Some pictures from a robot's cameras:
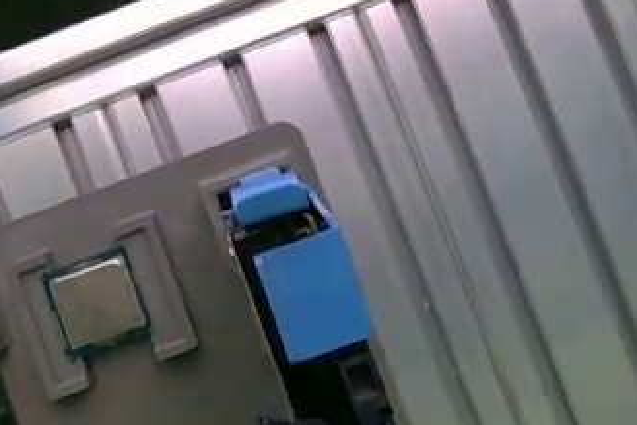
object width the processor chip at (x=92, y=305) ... 33 millimeters
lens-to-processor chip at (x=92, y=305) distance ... 311 millimeters
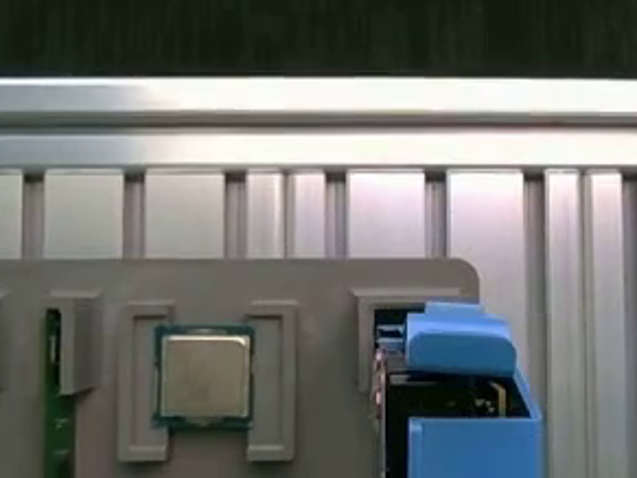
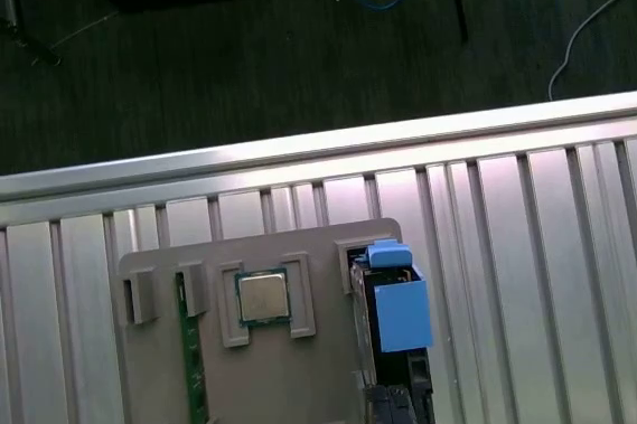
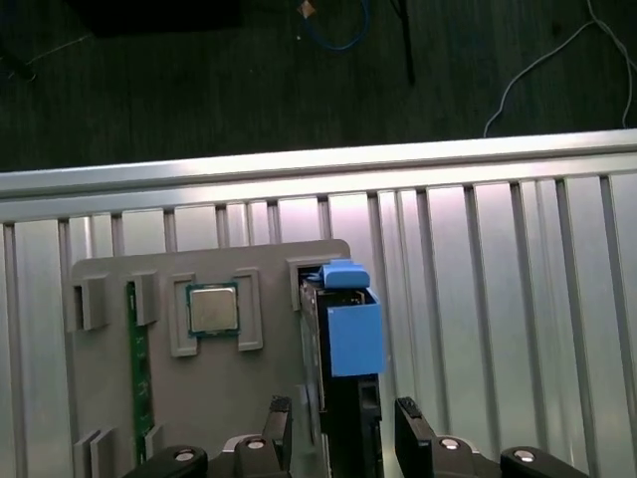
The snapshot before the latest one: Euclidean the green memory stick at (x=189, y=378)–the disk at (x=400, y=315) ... 188 millimeters
